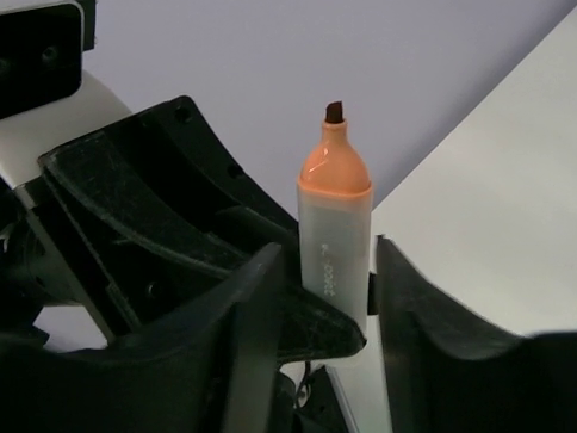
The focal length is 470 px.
**Question:** Determine the length of the orange highlighter @ x=334, y=180. Reply in plain English.
**Answer:** The length of the orange highlighter @ x=334, y=180 is about 6.7 cm.

**Question:** What's the orange highlighter @ x=334, y=180's width? Reply in plain English.
**Answer:** The orange highlighter @ x=334, y=180 is roughly 2.2 cm across.

